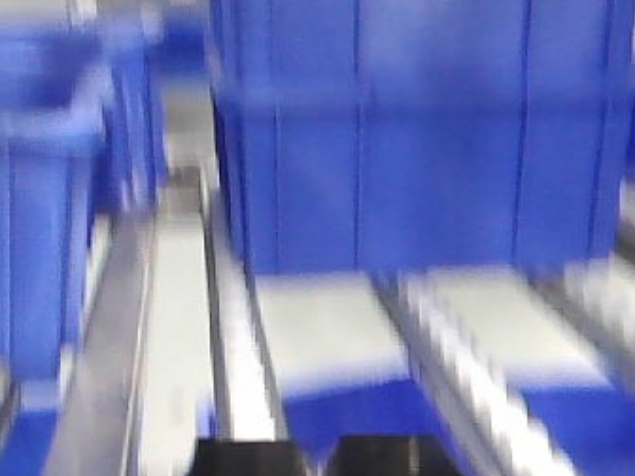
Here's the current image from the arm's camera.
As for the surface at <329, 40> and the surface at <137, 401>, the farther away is the surface at <329, 40>.
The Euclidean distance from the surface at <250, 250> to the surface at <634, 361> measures 12.1 in.
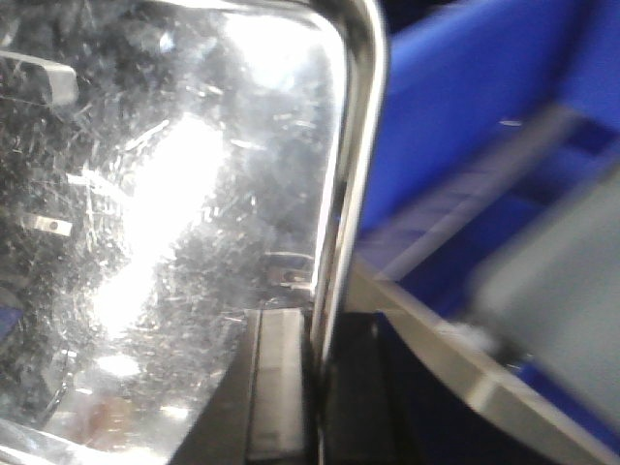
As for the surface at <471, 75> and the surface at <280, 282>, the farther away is the surface at <471, 75>.
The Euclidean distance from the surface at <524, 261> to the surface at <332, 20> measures 11.9 in.
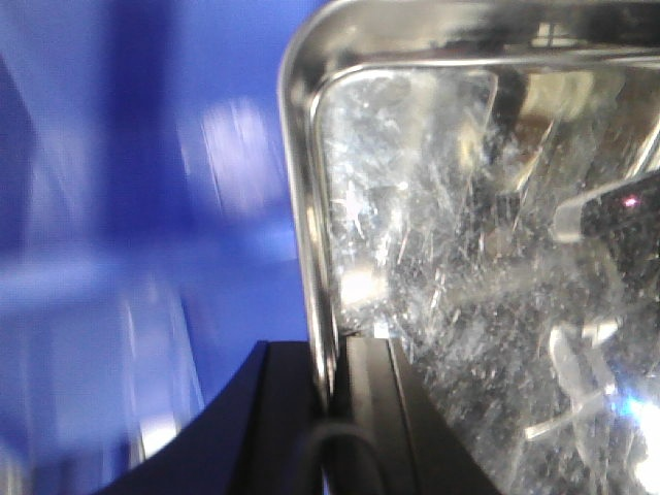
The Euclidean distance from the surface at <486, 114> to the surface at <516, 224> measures 1.4 in.
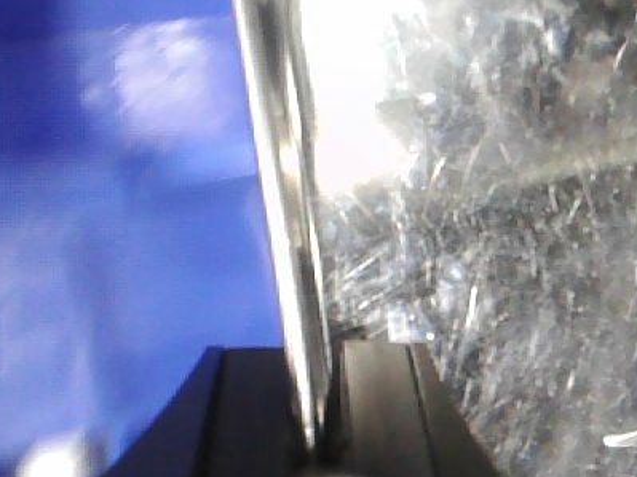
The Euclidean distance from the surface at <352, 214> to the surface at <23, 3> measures 16.1 in.
